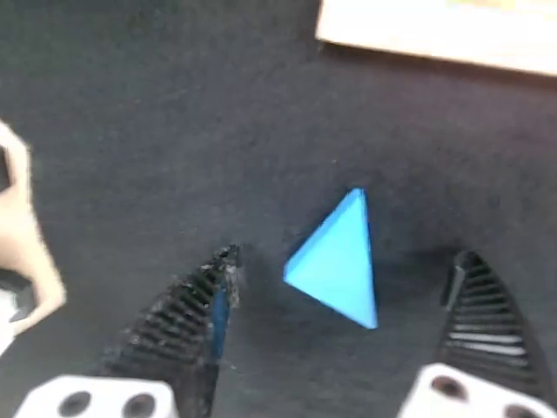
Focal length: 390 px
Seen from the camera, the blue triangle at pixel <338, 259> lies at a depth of 114 mm.
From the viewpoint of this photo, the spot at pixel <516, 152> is 106 mm away.
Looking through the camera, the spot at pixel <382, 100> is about 102 mm away.
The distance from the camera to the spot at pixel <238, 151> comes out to 112 mm.
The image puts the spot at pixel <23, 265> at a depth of 138 mm.
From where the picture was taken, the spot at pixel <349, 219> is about 110 mm away.
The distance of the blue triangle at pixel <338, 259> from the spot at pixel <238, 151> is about 42 mm.
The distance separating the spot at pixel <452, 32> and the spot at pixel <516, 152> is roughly 40 mm.
